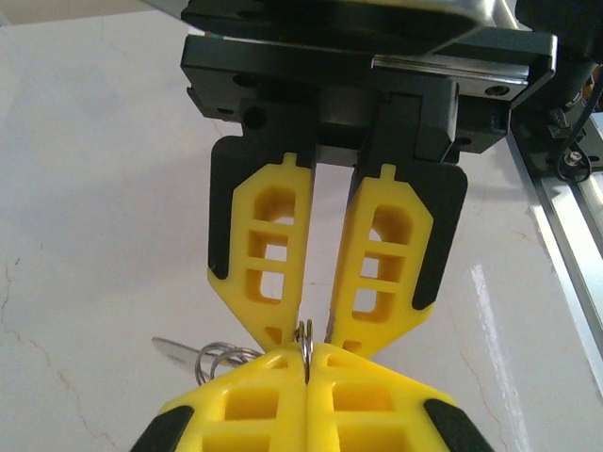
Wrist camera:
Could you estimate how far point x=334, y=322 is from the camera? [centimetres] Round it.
Around 10 cm.
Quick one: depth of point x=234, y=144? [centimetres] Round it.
10 cm.
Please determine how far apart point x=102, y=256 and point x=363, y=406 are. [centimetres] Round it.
The distance is about 34 cm.
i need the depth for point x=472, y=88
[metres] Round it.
The camera is 0.10 m from point x=472, y=88.
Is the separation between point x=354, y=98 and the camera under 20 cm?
yes
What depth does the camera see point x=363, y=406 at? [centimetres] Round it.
Looks like 7 cm.
